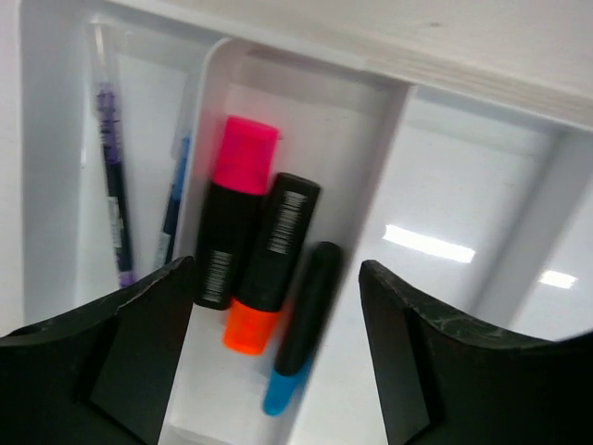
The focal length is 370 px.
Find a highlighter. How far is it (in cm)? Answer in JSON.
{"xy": [237, 187], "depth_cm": 17.5}
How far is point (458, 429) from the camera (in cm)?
6.8
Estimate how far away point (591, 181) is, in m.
0.144
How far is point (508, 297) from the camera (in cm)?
19.6
